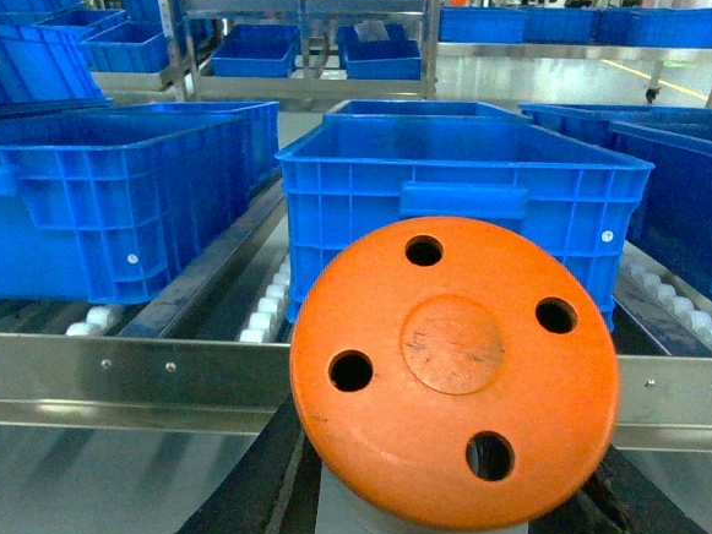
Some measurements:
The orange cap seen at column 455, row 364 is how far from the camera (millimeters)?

63

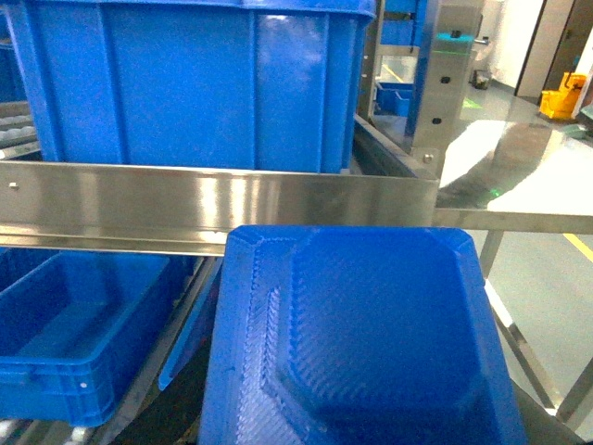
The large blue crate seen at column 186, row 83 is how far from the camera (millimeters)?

346

